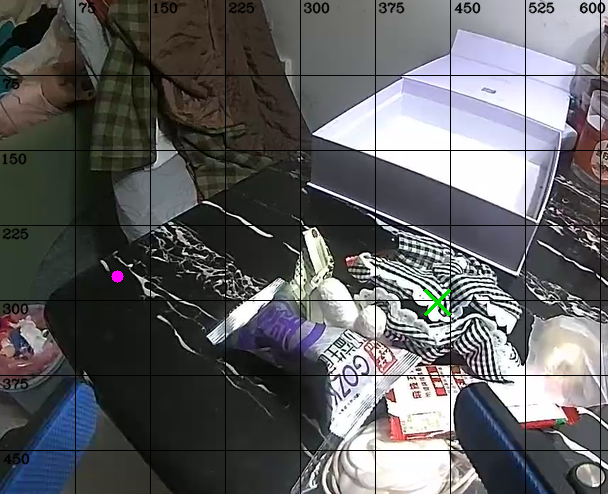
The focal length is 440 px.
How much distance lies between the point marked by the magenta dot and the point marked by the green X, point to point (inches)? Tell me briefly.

About 9.8 inches.

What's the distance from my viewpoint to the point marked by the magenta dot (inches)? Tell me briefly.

Roughly 13.2 inches.

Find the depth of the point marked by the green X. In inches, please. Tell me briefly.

Depth: 9.5 inches.

